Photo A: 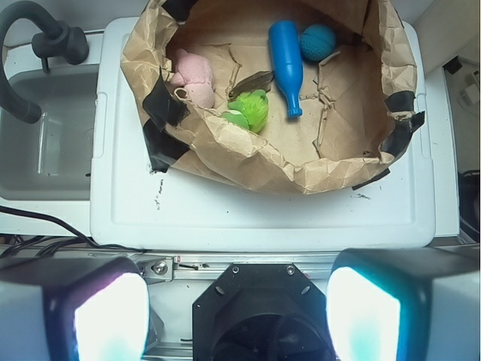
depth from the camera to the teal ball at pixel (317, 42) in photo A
About 26.7 cm.
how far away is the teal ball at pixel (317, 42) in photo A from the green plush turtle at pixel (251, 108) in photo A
About 10.8 cm.
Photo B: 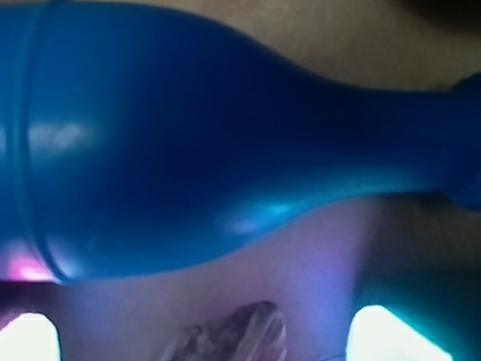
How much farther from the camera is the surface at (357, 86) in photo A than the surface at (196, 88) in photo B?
23.5 cm.
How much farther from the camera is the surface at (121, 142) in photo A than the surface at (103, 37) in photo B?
24.5 cm.
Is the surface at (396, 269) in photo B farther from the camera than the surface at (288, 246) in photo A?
No.
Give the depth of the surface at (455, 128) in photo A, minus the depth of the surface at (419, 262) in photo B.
20.7 cm.
